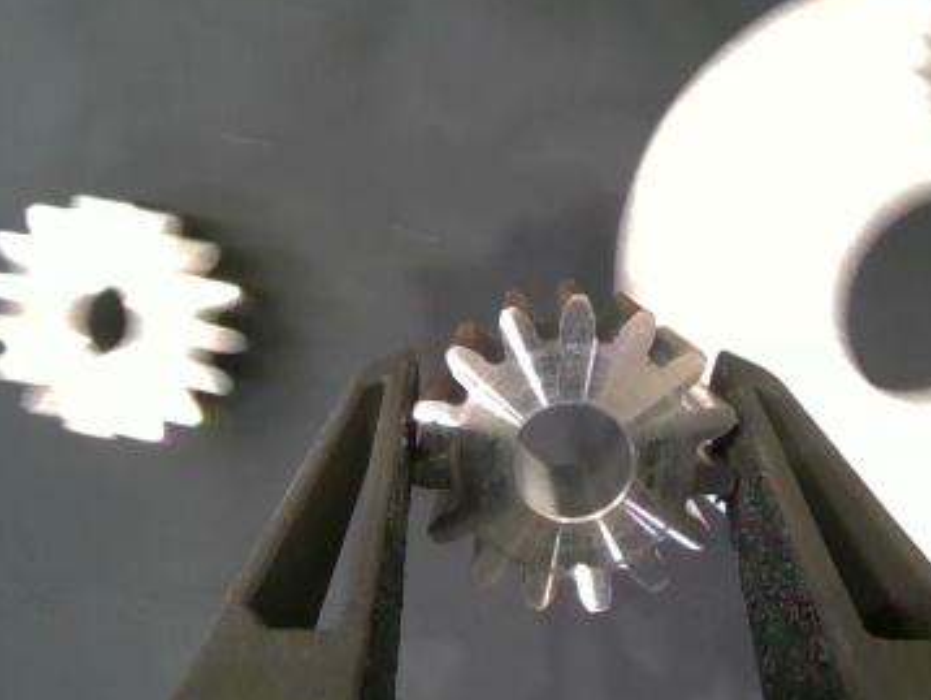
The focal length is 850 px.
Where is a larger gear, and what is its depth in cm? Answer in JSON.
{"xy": [529, 456], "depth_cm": 11.0}
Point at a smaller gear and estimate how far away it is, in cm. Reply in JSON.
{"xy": [107, 292], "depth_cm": 17.7}
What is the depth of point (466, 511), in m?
0.111
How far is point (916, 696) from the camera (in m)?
0.071
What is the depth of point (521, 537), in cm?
11.1
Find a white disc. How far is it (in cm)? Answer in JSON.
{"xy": [807, 147], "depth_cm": 18.7}
